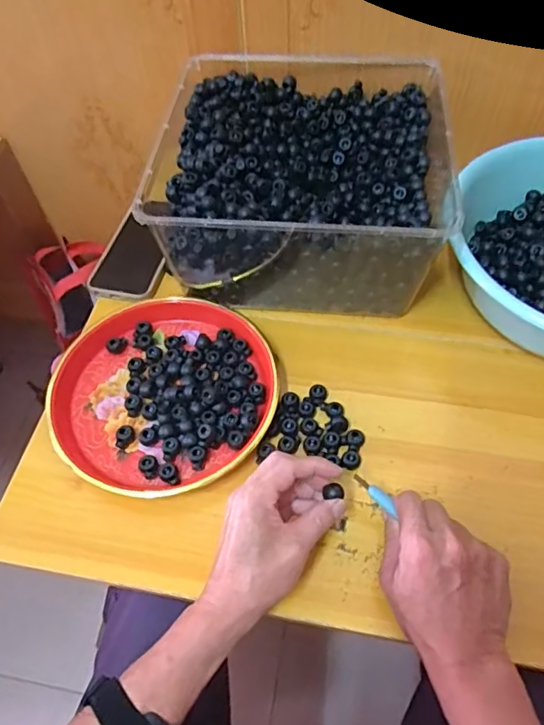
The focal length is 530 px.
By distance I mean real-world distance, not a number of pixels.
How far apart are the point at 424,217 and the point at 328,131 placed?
0.167m

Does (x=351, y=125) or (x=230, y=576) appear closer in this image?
(x=230, y=576)

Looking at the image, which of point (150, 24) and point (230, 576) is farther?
point (150, 24)

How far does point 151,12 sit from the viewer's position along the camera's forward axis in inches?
22.99

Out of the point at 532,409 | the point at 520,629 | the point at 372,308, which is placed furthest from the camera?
the point at 372,308

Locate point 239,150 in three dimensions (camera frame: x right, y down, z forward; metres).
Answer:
(-0.034, -0.225, 0.563)

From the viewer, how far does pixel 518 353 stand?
536mm

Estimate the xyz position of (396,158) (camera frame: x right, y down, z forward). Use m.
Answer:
(0.137, -0.225, 0.587)

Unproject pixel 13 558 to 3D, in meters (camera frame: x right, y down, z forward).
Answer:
(-0.219, 0.167, 0.451)

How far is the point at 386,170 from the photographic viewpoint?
23.38 inches

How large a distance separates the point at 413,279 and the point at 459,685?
0.341 meters

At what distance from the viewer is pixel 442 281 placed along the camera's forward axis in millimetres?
588

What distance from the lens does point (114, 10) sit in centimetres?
58.9

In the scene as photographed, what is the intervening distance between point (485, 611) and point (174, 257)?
405 millimetres

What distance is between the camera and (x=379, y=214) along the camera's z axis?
57.5cm

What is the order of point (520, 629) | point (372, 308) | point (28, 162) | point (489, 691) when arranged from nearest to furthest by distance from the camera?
point (489, 691)
point (520, 629)
point (372, 308)
point (28, 162)

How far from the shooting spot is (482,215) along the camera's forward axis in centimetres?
60.0

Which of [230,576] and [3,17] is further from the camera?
[3,17]

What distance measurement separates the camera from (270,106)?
0.590 m

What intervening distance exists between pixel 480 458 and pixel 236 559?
241 mm

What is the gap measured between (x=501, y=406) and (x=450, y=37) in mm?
387

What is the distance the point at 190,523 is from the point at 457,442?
25.4cm

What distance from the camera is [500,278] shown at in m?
0.548
